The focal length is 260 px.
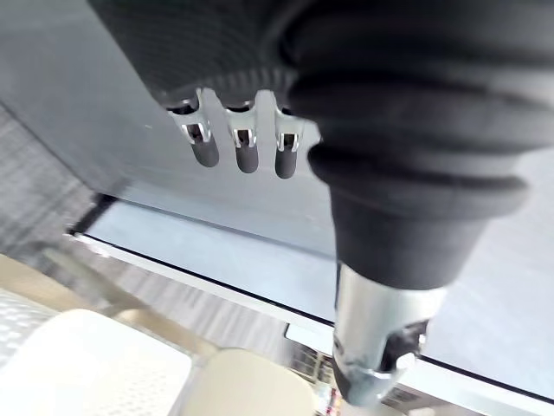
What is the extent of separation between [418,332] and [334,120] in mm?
72

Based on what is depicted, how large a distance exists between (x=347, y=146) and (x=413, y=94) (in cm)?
1.8

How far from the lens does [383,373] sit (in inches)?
3.94

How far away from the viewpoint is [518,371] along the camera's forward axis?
34.7 cm

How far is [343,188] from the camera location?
0.220ft

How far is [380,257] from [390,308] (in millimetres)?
17

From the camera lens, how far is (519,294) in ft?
1.313

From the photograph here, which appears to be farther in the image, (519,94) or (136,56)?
(136,56)

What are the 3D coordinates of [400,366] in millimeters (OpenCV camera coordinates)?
(43, 54, 95)

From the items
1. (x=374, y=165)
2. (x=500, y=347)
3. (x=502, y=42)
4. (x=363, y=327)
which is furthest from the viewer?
(x=500, y=347)

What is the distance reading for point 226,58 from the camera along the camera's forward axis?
6.7 cm

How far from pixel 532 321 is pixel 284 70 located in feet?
1.702

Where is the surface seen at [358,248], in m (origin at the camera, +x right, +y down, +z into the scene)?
(0.023, 0.009, 0.078)

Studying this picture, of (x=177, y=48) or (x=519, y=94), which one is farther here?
(x=177, y=48)

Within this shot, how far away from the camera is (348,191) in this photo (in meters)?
0.067

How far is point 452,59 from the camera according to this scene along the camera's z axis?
0.137 ft

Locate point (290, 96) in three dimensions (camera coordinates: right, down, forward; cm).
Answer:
(0.2, -3.0, 6.5)

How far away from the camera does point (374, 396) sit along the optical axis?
11.5cm

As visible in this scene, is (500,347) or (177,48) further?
(500,347)

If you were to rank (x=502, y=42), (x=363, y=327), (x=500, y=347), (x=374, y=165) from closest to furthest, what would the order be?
(x=502, y=42) → (x=374, y=165) → (x=363, y=327) → (x=500, y=347)

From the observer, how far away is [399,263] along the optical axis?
7.2cm

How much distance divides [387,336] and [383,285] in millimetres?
18

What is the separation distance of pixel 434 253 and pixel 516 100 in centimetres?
3.7
